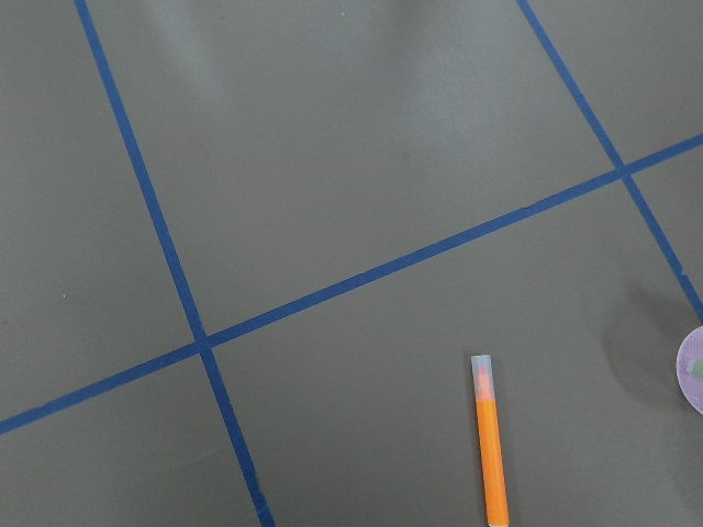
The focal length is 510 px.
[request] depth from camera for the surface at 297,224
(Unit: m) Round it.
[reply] 0.44 metres
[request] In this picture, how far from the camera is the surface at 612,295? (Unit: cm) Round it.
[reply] 44 centimetres
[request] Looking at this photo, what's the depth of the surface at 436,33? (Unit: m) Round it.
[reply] 0.49 metres
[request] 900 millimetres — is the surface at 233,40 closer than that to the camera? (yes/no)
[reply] yes
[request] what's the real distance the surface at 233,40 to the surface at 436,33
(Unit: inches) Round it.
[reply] 8 inches
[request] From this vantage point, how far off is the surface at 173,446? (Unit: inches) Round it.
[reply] 16 inches
